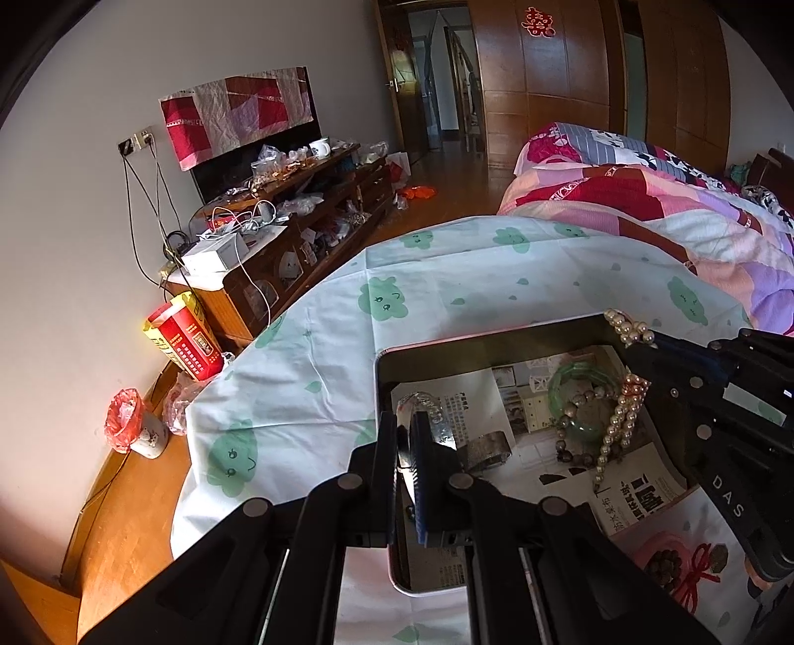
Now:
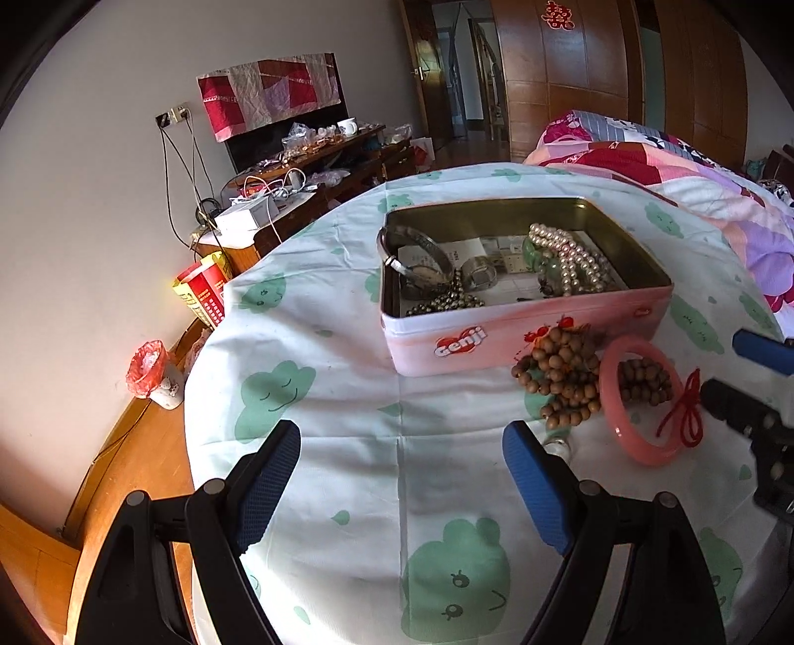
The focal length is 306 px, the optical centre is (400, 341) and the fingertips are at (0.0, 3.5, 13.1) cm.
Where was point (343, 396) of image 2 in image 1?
[353, 618]
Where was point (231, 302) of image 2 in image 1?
[198, 464]
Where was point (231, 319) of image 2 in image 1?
[202, 495]
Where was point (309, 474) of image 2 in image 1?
out of view
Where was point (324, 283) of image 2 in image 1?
[303, 447]
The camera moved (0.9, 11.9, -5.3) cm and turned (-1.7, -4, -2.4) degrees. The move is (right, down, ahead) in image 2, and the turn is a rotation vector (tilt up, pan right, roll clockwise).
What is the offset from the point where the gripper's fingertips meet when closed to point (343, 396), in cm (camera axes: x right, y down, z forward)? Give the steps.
In image 1: (353, 618)
Lens distortion: too large to triangulate
Depth: about 17.5 cm
Right of the camera = (x - centre x) * depth / focal length = (343 - 400) * 17.5 / 306 = -3.3 cm
Down from the camera = (y - centre y) * depth / focal length = (396 - 341) * 17.5 / 306 = 3.1 cm
From the fingertips = (right, down, depth) - fingertips = (-3.3, 3.1, 17.5) - (0.0, 3.5, 13.1) = (-3.3, -0.4, 4.4) cm
If I closed now, would that point be between the fingertips? no
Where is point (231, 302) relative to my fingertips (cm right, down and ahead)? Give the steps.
In image 1: (198, 464)
Lens distortion: too large to triangulate
Depth: about 25.6 cm
Right of the camera: about -15.9 cm
Down from the camera: about -3.7 cm
From the fingertips = (right, down, depth) - fingertips = (-15.9, -3.7, 25.6) - (0.0, 3.5, 13.1) = (-15.9, -7.2, 12.5) cm
If I closed now, would that point be between the fingertips? no
